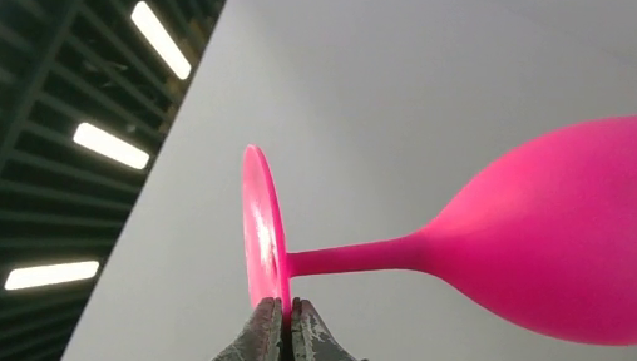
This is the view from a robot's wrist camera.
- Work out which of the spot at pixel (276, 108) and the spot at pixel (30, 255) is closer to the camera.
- Of the spot at pixel (276, 108) and the spot at pixel (30, 255), the lower depth value goes to the spot at pixel (276, 108).
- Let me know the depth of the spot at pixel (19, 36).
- The distance between the camera and the spot at pixel (19, 36) comes out to 92.1 inches.
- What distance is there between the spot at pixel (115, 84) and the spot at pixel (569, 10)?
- The Euclidean distance from the spot at pixel (115, 84) to the spot at pixel (569, 10) measures 114.9 inches.
